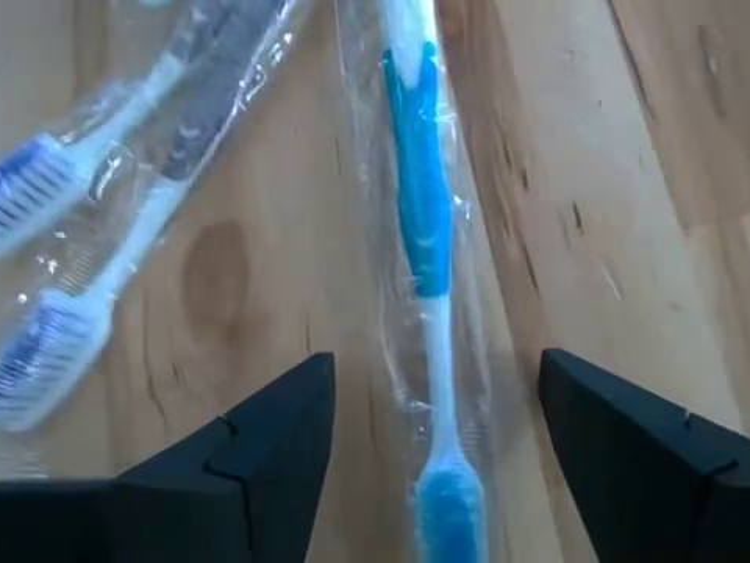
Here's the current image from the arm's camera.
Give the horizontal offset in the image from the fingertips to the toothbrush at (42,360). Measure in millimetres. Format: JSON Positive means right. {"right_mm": -86}
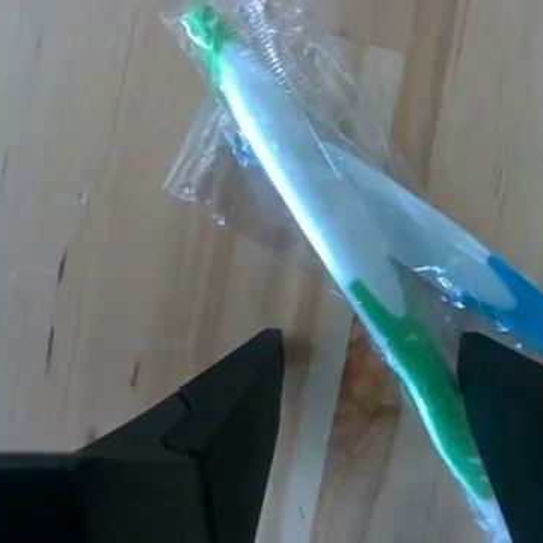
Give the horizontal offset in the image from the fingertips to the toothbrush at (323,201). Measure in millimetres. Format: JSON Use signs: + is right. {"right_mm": -10}
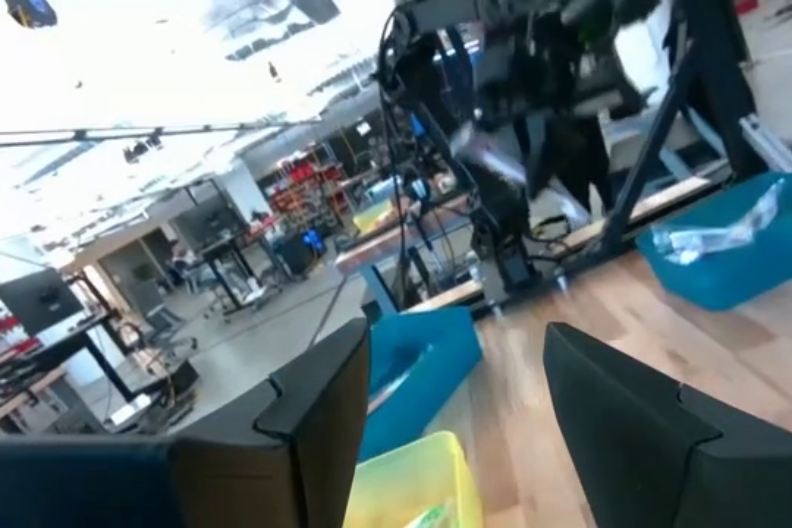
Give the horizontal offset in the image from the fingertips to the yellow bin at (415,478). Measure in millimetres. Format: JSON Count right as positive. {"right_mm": -12}
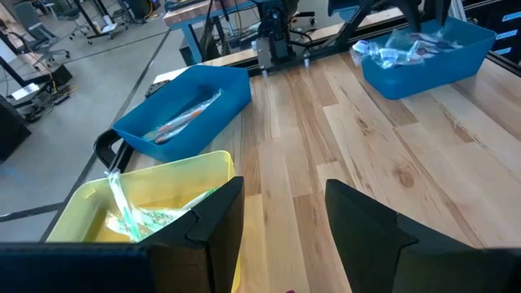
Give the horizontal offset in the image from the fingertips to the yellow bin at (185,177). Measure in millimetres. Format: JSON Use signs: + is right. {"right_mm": -133}
